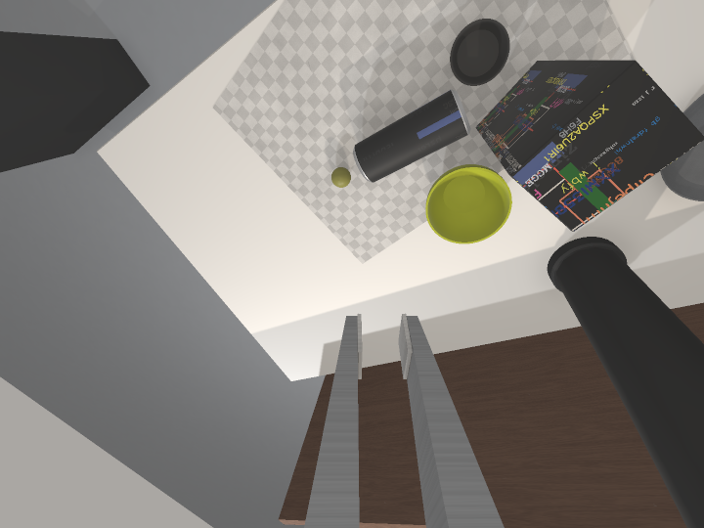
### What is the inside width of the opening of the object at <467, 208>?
approx. 10 cm

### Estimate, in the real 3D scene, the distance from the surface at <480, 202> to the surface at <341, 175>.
approx. 19 cm

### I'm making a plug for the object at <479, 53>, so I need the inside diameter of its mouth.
approx. 6 cm

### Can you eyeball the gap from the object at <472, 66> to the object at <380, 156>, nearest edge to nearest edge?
approx. 1 cm

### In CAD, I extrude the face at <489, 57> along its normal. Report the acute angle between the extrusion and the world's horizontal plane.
approx. 90 degrees

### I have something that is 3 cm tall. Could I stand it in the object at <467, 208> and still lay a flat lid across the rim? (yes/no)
yes

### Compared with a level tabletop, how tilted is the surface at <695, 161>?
approx. 0 degrees

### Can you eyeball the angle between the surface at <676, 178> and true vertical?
approx. 65 degrees

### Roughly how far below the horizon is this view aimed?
approx. 55 degrees

